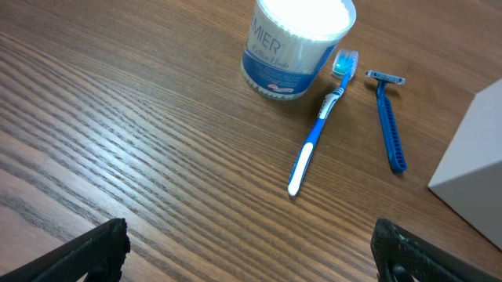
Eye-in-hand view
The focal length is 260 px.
You're trying to reach the blue razor at (388, 125). Move left or right? Return JSON. -> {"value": "right"}
Is the blue toothbrush at (318, 133) found on the right side of the jaws from the camera's view? Return JSON. -> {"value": true}
Would the blue toothbrush at (318, 133) remain out ahead of the end effector after it moves 310 millimetres forward? Return JSON. -> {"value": false}
The gripper must shift which way to line up with the round white-lidded jar at (295, 43), left or right? Return JSON. -> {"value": "right"}
How far ahead along the tool axis is the blue razor at (388, 125) from the TCP, in millimeters? Return JSON. -> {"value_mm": 163}
